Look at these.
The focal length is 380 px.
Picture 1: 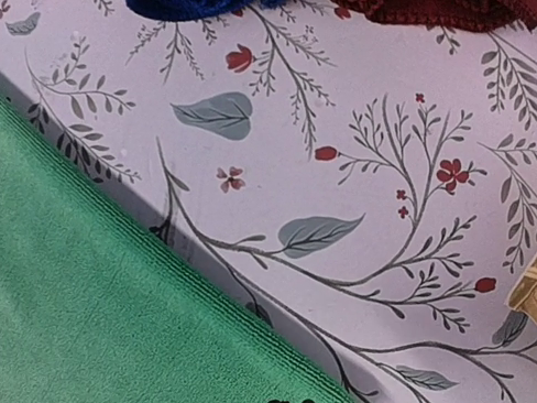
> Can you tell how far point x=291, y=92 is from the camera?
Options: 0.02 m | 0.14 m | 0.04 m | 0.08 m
0.14 m
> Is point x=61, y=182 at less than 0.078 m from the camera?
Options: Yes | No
No
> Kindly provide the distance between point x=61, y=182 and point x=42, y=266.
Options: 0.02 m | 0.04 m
0.04 m
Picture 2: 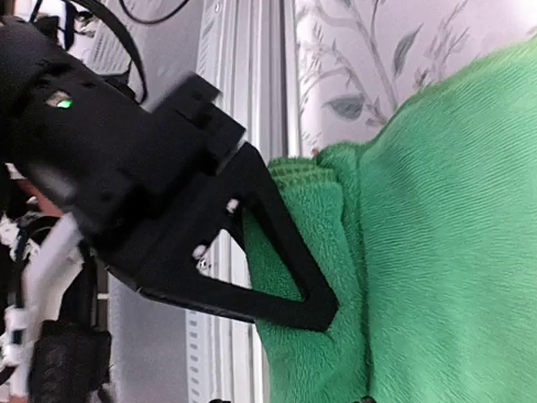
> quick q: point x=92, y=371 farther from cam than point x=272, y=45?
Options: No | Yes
No
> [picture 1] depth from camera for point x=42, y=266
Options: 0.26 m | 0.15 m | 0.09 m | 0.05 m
0.15 m
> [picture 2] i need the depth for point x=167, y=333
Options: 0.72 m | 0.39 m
0.39 m
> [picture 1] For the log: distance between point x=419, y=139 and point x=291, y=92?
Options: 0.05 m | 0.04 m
0.05 m
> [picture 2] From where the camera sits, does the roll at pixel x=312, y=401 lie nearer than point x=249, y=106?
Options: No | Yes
Yes
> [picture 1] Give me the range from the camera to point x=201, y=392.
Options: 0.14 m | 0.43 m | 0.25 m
0.14 m
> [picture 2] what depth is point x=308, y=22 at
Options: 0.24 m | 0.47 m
0.24 m
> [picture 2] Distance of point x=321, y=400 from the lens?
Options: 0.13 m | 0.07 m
0.13 m
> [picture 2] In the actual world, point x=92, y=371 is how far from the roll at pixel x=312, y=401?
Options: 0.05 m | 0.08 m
0.08 m
